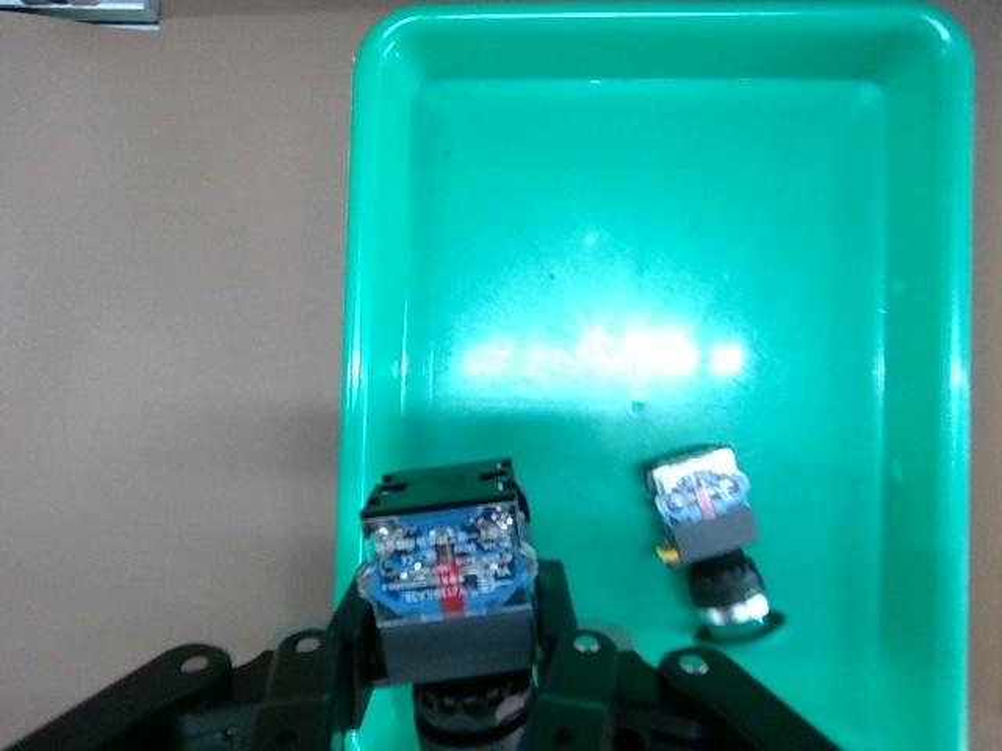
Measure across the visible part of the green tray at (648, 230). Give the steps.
Real span ≈ 24.9 cm
Edge pixels: (345, 371), (966, 377)
Apparent span = √((966 - 345)² + (377 - 371)²) = 621 px
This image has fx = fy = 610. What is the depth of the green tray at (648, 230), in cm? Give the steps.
Distance from the camera = focal length × real span / apparent span = 610 × 24.9 / 621 = 24.5 cm
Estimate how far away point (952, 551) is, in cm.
23.6
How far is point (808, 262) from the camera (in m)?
0.265
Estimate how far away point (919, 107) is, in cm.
25.0
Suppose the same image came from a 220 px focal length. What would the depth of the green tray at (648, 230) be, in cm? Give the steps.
Distance from the camera = focal length × real span / apparent span = 220 × 24.9 / 621 = 8.8 cm
